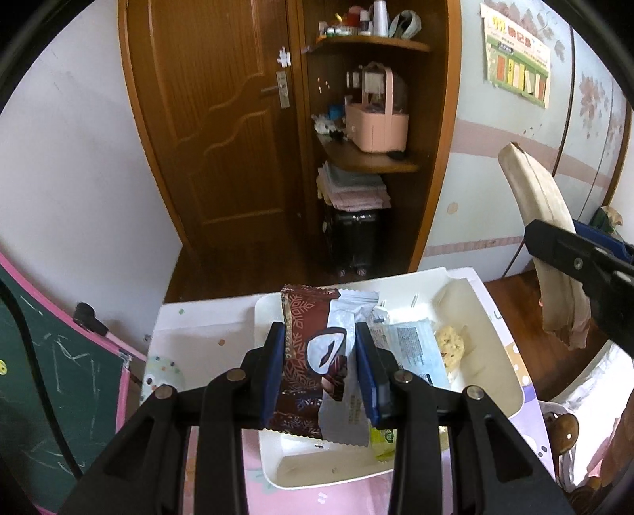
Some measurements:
Of the wooden door located at [214, 119] and the green packet located at [382, 440], is the latter farther from the camera? Answer: no
The pale blue packet located at [416, 349] vs the point at [189, 233], which is nearer the lens? Answer: The pale blue packet located at [416, 349] is closest.
Is the pink basket located at [377, 123] out past 130 centimeters from the camera? Answer: no
Say the depth of the cookie located at [450, 343]. Round it. Answer: Around 31 centimeters.
What is the distance between the camera and the point at [219, 82]? Round it. Answer: Around 84 centimeters.
Could you check which is nearer to the camera, the white bin located at [503, 380] or the point at [227, 191]? Answer: The nearer one is the white bin located at [503, 380].
